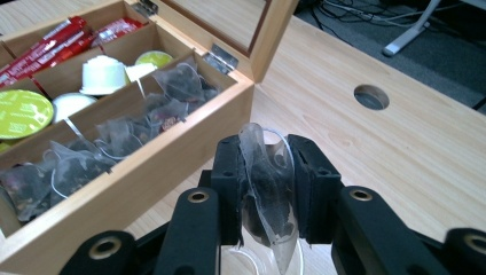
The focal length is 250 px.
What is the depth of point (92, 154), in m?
0.20
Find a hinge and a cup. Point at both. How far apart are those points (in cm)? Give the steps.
Hinge: pixel (218, 59), depth ~ 26.2 cm
Cup: pixel (103, 70), depth ~ 24.4 cm
Difference in the image plane ~ 11.3 cm
Depth difference = 26.2 - 24.4 = 1.8 cm
Distance = sqrt(difference in the image plane**2 + depth difference**2) = sqrt(11.3**2 + 1.8**2) = 11.4 cm
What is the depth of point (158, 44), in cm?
30.9
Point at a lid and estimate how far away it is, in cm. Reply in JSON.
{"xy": [25, 110], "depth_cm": 21.6}
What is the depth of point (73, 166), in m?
0.19
